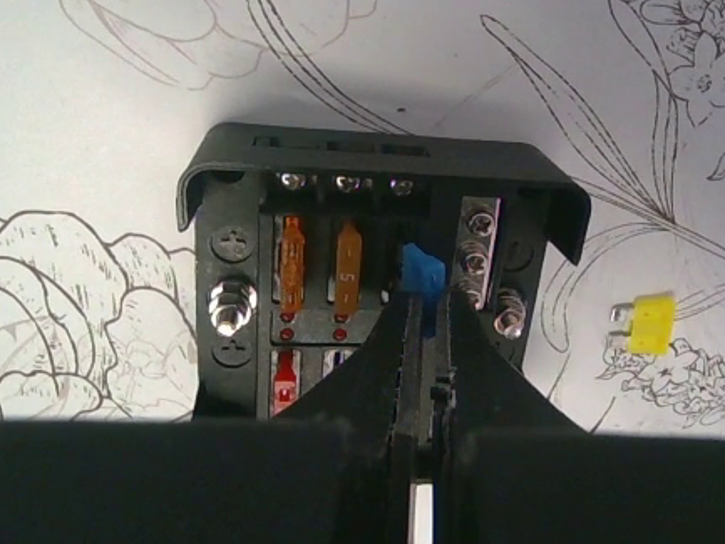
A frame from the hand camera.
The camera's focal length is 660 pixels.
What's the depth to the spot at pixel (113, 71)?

0.154 m

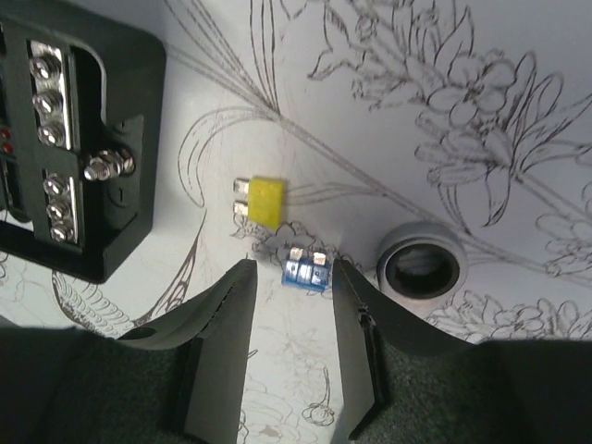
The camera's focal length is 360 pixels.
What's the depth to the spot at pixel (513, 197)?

0.123 m

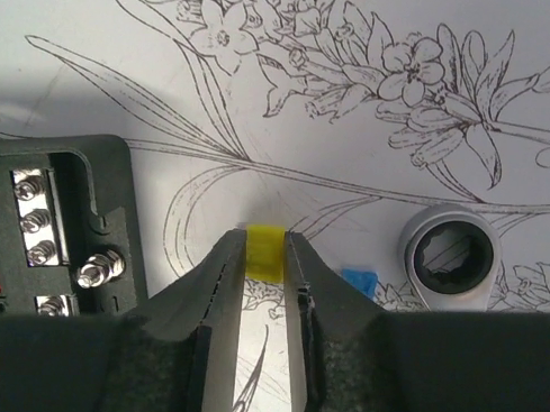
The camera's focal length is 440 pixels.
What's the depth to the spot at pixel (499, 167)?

0.149 m

